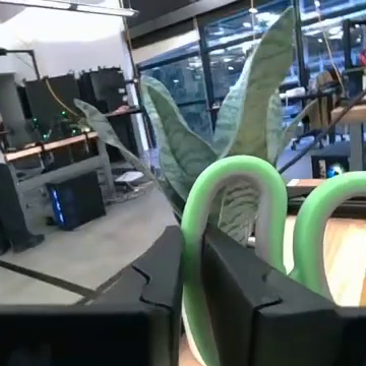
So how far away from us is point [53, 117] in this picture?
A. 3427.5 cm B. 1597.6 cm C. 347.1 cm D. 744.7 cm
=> C
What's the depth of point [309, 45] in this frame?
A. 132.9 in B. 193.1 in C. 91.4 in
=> A
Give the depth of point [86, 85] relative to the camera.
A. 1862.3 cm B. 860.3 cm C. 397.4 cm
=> C
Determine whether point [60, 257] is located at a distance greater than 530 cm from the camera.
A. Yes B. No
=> B
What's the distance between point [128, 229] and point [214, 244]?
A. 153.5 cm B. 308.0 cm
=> B
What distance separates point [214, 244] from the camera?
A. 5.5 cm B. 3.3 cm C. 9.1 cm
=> C
